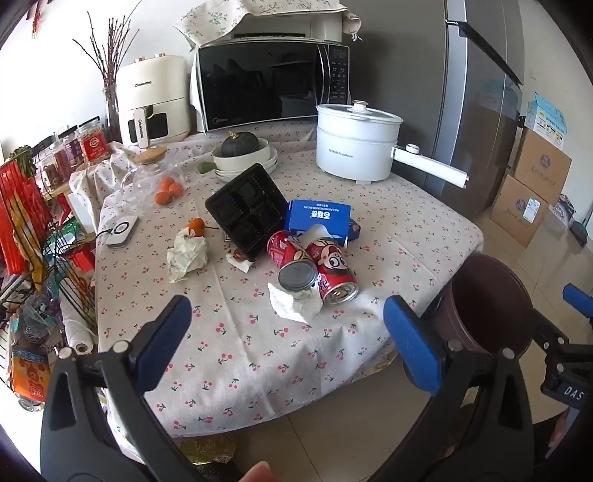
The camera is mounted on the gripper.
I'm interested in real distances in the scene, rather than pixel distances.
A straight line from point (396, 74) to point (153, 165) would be 79.1 centimetres long.
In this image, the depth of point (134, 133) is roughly 51.5 centimetres.
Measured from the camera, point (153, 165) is 44.4 centimetres away.
